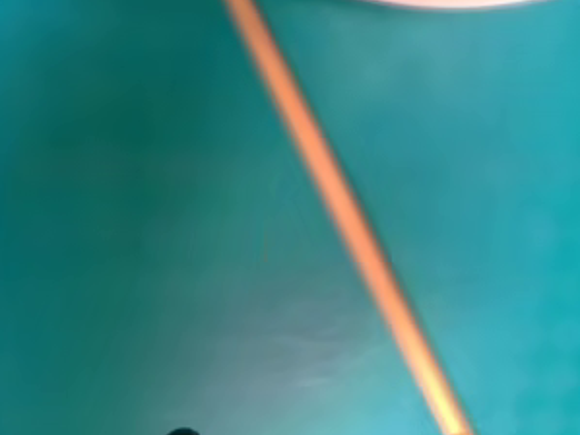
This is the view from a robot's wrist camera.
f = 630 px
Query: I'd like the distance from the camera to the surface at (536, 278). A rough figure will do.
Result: About 0.19 m.
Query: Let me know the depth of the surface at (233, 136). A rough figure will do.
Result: About 0.17 m.
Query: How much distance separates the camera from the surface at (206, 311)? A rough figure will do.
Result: About 0.19 m.
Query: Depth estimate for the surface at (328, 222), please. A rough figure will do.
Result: About 0.18 m.
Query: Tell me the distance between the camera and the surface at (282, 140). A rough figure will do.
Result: About 0.17 m.
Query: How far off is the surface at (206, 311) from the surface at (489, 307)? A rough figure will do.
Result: About 0.09 m.
